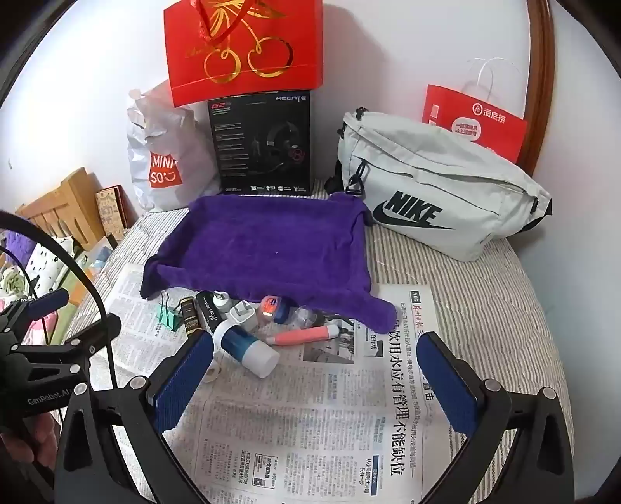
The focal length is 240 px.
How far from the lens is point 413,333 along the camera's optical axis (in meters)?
0.280

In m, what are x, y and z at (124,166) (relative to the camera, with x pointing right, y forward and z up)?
(-0.648, 0.566, 0.328)

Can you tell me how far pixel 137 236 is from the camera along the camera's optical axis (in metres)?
0.431

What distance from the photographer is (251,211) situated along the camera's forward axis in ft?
1.479

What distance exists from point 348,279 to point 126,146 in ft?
2.588

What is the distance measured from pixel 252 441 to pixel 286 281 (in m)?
0.220

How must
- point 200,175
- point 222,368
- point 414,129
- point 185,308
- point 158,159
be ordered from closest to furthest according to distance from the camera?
1. point 222,368
2. point 185,308
3. point 414,129
4. point 158,159
5. point 200,175

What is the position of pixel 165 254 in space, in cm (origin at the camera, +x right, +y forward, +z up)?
(-24.9, 33.9, 1.5)

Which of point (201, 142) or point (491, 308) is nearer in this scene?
point (491, 308)

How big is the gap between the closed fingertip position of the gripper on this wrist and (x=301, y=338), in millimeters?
154

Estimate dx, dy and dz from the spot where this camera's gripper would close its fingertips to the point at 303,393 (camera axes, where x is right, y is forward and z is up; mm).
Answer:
(-14, 103, -105)

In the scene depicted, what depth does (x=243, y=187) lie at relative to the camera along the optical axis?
0.510 m

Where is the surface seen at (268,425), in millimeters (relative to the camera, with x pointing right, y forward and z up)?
(-50, 204, -169)

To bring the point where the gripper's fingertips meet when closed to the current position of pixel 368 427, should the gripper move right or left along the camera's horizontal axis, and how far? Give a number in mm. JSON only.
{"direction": "right", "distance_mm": 53}

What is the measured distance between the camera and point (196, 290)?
0.330m

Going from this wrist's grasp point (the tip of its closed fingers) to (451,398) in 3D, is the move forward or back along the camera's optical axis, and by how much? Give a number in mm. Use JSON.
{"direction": "back", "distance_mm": 61}

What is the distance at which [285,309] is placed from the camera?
0.961ft

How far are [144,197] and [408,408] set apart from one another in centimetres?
65.5

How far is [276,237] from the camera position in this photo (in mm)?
407

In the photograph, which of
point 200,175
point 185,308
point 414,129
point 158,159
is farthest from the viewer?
point 200,175

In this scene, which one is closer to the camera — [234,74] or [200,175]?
[234,74]

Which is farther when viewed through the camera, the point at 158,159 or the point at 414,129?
the point at 158,159

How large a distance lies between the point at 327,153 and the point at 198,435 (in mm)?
590

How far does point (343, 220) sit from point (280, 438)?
354 mm

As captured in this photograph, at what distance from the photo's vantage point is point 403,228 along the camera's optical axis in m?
0.398

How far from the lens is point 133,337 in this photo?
0.265 m

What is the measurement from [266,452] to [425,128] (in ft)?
1.675
